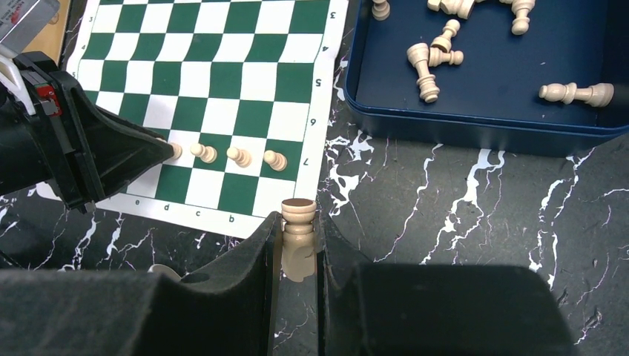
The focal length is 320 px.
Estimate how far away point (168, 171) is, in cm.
32.7
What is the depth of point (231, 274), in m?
0.075
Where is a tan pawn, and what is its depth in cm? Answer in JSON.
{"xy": [297, 208], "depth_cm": 14.2}
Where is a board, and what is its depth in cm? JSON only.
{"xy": [208, 70], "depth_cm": 33.3}
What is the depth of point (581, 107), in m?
0.240
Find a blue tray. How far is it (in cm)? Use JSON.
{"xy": [457, 122], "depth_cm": 21.5}
